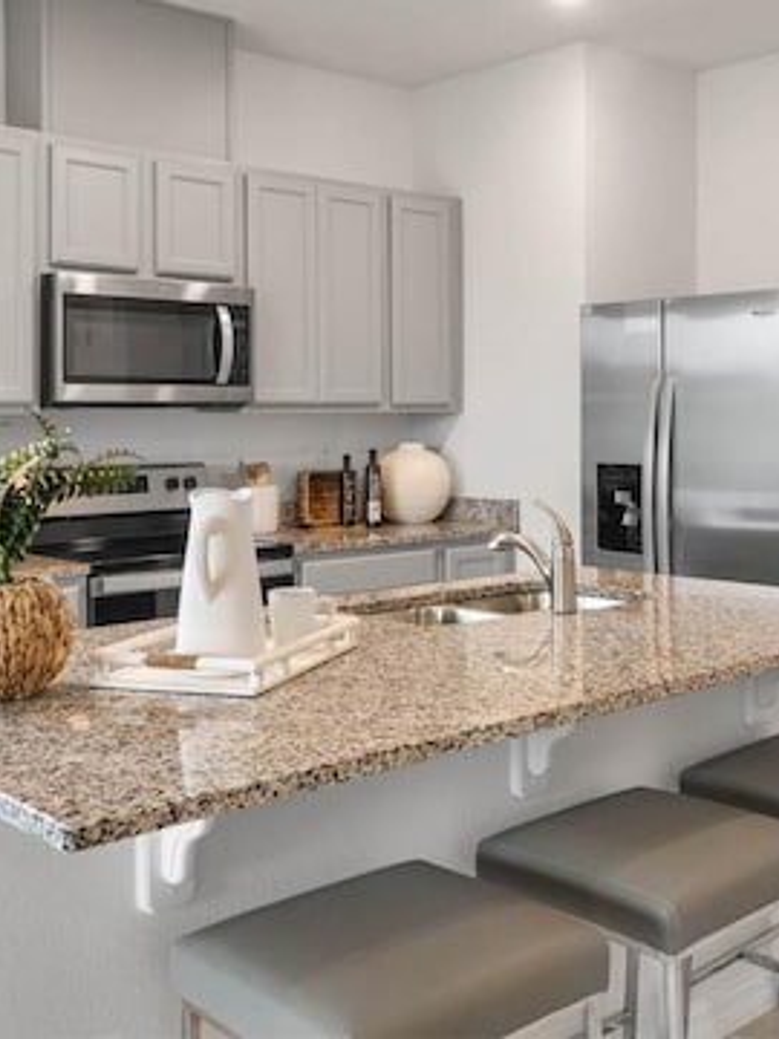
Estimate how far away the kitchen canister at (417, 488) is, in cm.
515.2
